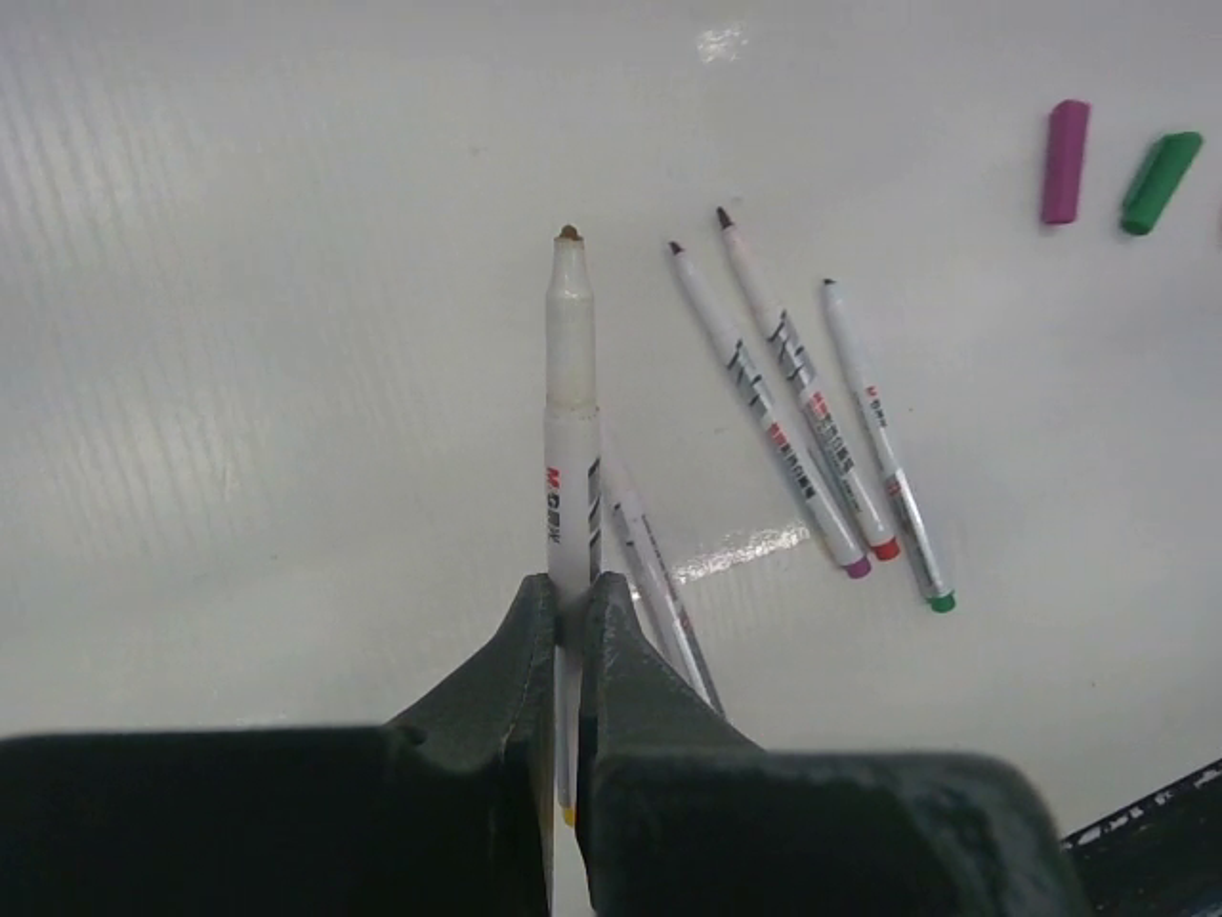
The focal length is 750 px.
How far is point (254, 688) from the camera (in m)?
0.213
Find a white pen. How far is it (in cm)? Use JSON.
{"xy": [804, 476], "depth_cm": 24.9}
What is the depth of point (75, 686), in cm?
20.0
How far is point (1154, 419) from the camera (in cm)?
30.2
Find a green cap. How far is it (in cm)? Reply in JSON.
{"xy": [1173, 153], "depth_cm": 27.9}
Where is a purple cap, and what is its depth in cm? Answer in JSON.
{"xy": [1066, 123], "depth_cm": 26.4}
